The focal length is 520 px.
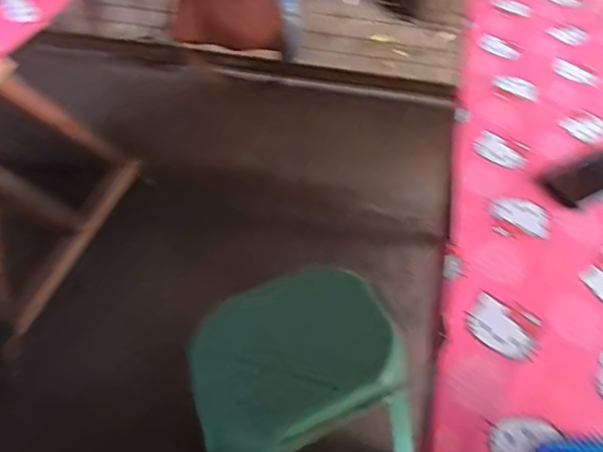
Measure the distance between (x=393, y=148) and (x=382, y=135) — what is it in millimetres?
66

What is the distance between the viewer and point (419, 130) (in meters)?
1.814

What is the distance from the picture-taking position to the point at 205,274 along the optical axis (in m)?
1.835

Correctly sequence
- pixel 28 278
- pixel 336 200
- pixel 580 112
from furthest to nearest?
pixel 336 200, pixel 28 278, pixel 580 112

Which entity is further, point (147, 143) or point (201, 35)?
point (147, 143)

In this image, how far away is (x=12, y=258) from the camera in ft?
4.601

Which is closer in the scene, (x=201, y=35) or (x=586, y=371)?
(x=586, y=371)

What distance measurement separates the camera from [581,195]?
2.363 ft

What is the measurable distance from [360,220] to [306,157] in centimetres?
32.8

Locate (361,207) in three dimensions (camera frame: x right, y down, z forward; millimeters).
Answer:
(230, -72, 1931)

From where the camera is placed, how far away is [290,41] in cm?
150.1

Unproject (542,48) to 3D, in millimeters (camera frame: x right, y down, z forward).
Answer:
(492, -366, 998)

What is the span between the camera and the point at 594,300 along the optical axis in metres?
0.611

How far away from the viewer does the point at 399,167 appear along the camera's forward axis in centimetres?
187.7

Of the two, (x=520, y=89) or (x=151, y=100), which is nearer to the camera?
(x=520, y=89)

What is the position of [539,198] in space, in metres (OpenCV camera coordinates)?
(0.349, -0.041, 0.723)

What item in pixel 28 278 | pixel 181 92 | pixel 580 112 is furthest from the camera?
pixel 181 92

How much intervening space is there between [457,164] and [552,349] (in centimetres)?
31.2

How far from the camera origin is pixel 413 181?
1897 millimetres

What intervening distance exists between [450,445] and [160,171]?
4.379 ft

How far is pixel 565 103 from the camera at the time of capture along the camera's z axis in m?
0.865

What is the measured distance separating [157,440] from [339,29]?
1448mm

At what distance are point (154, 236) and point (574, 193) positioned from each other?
1.311m
